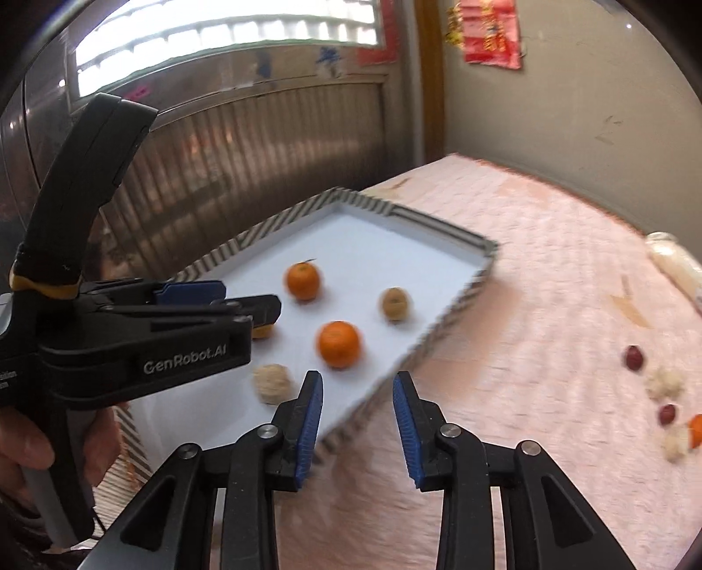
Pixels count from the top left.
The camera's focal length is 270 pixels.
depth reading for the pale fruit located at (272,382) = 165 mm
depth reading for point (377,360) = 188 mm
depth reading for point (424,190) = 392 mm
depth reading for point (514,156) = 552 mm
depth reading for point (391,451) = 143 mm
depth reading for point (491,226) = 305 mm
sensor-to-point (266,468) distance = 64 mm
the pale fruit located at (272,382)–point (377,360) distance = 74 mm
